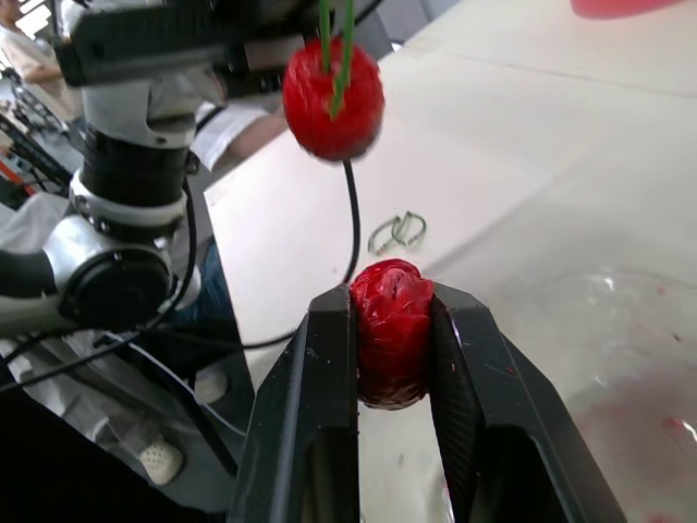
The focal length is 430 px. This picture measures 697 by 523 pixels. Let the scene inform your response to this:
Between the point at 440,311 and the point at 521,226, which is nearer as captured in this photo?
the point at 440,311

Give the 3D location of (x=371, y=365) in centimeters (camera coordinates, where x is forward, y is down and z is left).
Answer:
(8.0, 1.9, -0.4)

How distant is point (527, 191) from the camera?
317 millimetres

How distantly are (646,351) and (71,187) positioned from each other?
0.325 m

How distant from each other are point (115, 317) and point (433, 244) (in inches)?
8.96

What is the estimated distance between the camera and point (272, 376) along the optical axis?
0.222 feet

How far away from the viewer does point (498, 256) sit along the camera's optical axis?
0.947ft

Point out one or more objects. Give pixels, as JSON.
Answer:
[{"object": "stem", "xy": [326, 33]}]

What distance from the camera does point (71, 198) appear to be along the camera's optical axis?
0.257m

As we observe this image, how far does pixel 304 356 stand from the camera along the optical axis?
0.067m

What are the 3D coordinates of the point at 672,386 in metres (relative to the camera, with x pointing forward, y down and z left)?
(0.185, 0.055, -0.142)

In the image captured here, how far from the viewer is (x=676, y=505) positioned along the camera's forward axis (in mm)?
160

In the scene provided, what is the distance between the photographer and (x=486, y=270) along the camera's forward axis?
0.286 meters

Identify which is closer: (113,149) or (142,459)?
(113,149)

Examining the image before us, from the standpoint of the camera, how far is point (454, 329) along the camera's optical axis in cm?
7.3

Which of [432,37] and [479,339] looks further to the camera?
[432,37]

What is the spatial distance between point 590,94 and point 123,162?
0.359 metres

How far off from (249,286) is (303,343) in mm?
357
